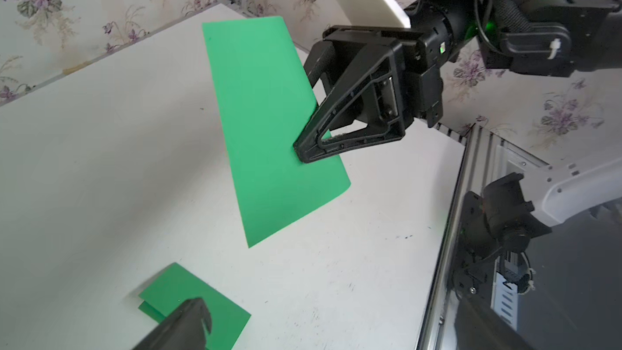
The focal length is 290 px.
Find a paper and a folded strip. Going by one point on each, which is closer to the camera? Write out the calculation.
Paper: pixel (265, 102), depth: about 16.9 cm
Folded strip: pixel (227, 321), depth: about 36.3 cm
Depths: 16.9 < 36.3
Answer: paper
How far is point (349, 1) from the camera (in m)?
0.20
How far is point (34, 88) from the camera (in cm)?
49.8
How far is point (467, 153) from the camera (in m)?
0.67
